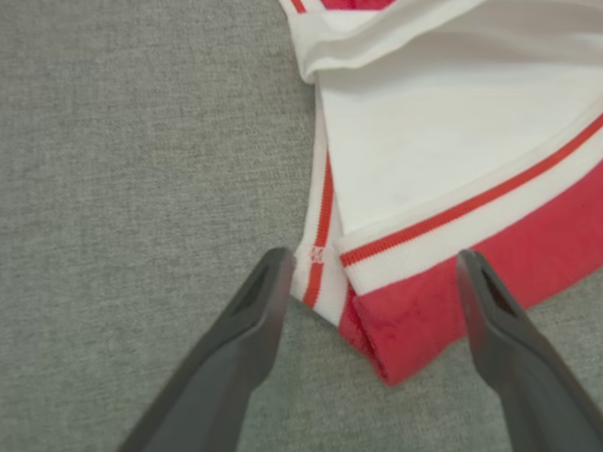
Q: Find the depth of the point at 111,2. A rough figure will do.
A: 0.17 m
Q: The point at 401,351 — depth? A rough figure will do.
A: 0.11 m
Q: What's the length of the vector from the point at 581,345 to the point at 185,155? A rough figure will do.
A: 0.14 m
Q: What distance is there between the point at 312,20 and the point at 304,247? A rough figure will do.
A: 0.08 m
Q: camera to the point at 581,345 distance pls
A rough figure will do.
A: 0.12 m
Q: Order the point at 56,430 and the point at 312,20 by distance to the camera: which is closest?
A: the point at 56,430
